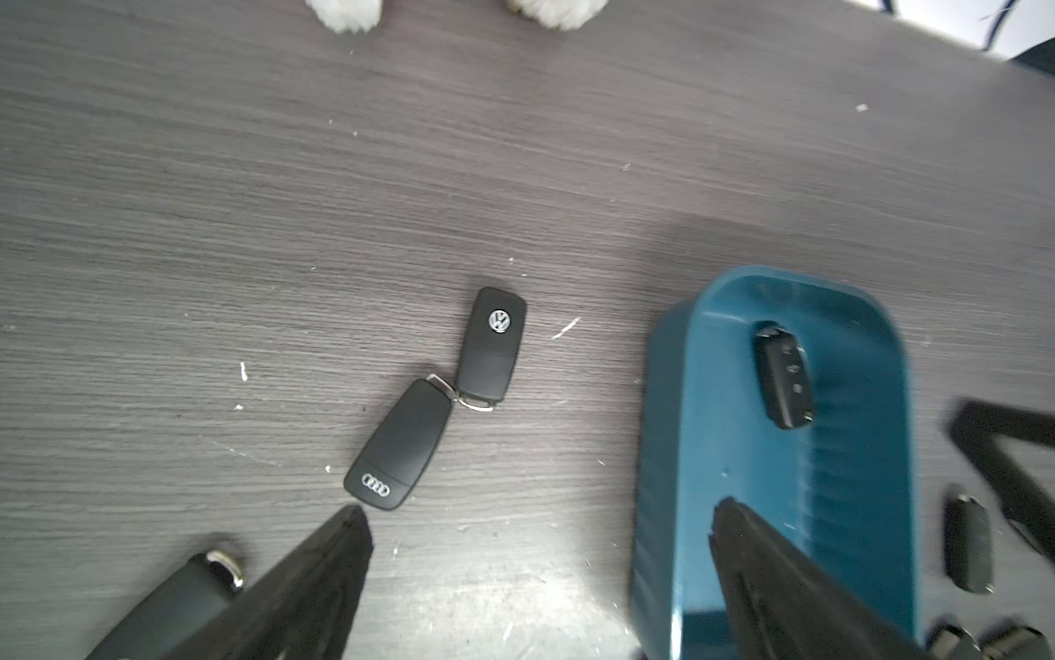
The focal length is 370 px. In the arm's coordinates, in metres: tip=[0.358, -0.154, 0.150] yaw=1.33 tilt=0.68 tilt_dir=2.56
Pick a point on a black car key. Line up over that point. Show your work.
Black car key: at (489, 345)
Where the gripper would land: (477, 444)
Gap right in the image: about 0.005 m
Gap up in the image: about 0.056 m
Image right, in the arm's axes = (cos(yaw), sin(yaw)) = (cos(1.33), sin(1.33)) = (0.238, 0.971)
Image up, in the arm's axes = (-sin(yaw), cos(yaw)) = (-0.971, 0.238)
Move = gap right * image right + gap up * image up = 0.005 * (0.238, 0.971) + 0.056 * (-0.971, 0.238) = (-0.053, 0.018) m
New position = tip + move = (0.358, -0.154) + (-0.053, 0.018) = (0.305, -0.136) m
Length of the move = sqrt((-0.053)^2 + 0.018^2) = 0.056 m
Lined up before the move (within 0.02 m)? 0.056 >= 0.02, so no
